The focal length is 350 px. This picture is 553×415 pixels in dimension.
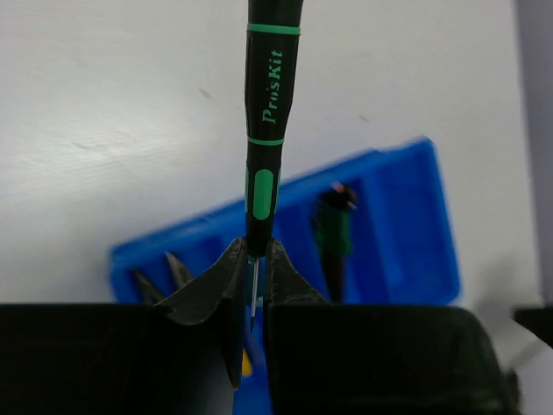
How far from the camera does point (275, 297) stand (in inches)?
3.29

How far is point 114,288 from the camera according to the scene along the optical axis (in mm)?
229

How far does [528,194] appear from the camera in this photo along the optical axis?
0.68 metres

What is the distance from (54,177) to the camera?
10.91 inches

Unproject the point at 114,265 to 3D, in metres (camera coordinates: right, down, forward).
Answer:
(-0.109, 0.039, 0.229)

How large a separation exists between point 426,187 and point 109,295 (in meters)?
0.34

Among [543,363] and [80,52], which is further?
[543,363]

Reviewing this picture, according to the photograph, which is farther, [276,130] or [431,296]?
[431,296]

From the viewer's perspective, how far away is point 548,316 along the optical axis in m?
0.47

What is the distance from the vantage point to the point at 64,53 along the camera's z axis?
27.7 centimetres

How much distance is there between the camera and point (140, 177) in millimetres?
312

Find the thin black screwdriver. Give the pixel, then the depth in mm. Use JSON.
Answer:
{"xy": [266, 127], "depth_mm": 116}

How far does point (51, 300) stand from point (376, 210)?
373mm

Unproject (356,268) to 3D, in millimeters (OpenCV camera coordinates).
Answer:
(95, 74, 413)

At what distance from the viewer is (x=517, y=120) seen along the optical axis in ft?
2.12

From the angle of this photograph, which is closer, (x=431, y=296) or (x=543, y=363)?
(x=431, y=296)

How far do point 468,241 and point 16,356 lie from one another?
0.65 meters

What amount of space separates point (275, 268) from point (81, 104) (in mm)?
264
